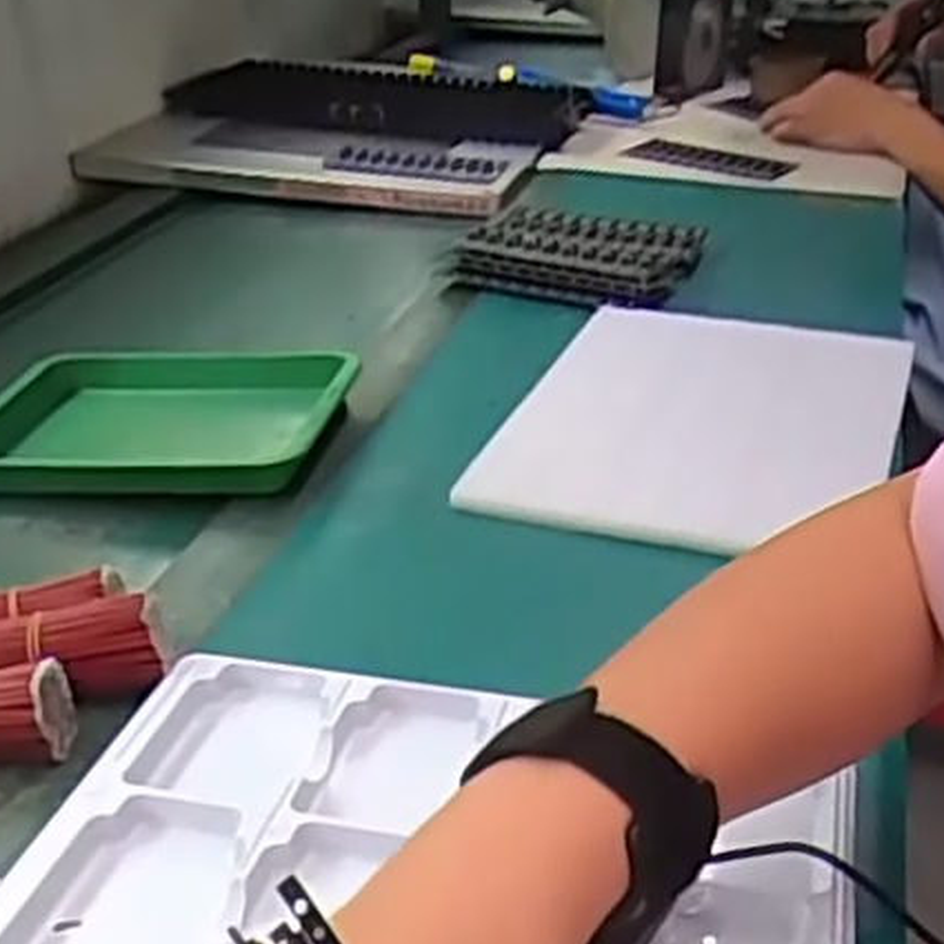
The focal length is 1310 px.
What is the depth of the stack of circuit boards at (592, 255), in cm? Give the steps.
Opposite edges: (457, 243), (693, 275)
Real size ≈ 18.6 cm
Size in the image = √((693 − 457)² + (275 − 243)²) = 238 px
Depth = focal length × real size ÷ size in the image = 1310 × 18.6 ÷ 238 = 102.4 cm
